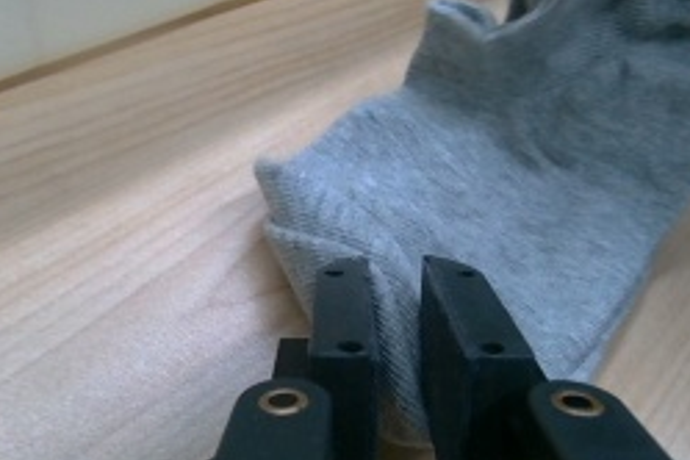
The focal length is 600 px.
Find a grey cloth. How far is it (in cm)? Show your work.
Location: (525, 167)
Edges: (425, 39), (645, 274)
Size in pixels = sqrt((645 - 425)^2 + (274 - 39)^2) = 322 px
Actual size ≈ 7.6 cm
Distance = focal length * actual size / size in pixels = 600 * 7.6 / 322 = 14.2 cm
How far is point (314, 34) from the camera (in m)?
0.186
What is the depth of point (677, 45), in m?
0.139
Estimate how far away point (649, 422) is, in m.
0.127
